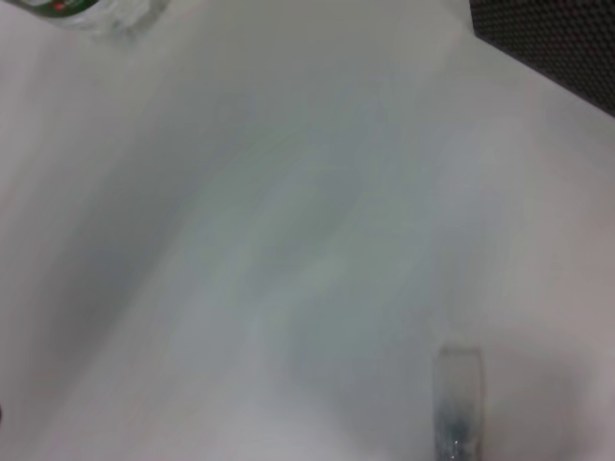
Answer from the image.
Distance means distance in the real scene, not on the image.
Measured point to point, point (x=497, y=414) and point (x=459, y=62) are 11 centimetres apart.
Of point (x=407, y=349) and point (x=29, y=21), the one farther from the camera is point (x=29, y=21).
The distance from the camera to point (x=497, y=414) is 18 centimetres.
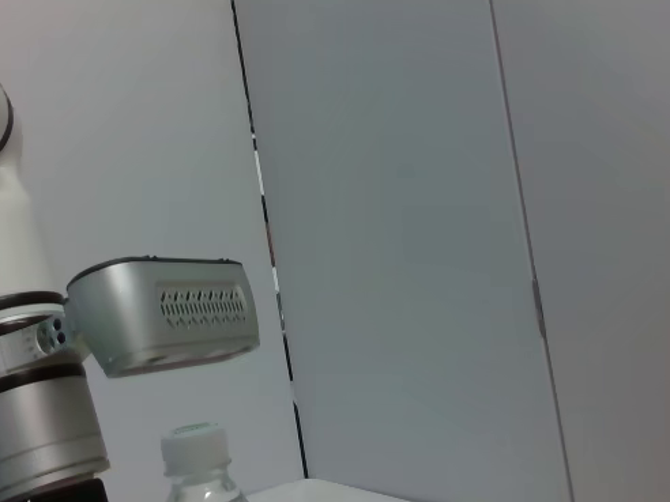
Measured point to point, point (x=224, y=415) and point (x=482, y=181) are 44 centimetres apart.
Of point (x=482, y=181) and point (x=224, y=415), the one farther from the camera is point (x=224, y=415).
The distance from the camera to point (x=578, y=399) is 64 centimetres.
